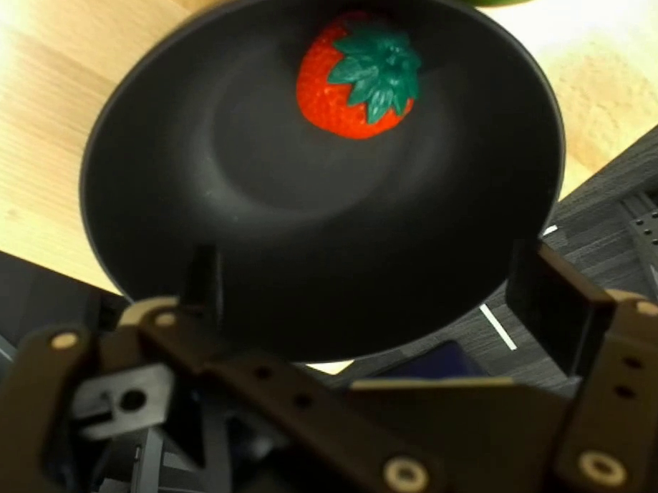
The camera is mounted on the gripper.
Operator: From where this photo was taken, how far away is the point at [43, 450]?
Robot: 3 in
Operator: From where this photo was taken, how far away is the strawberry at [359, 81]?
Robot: 8 in
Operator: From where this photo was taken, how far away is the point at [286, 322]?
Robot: 10 in
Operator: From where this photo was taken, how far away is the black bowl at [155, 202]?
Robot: 9 in
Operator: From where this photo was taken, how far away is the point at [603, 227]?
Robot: 52 in
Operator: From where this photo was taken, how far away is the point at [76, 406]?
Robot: 4 in
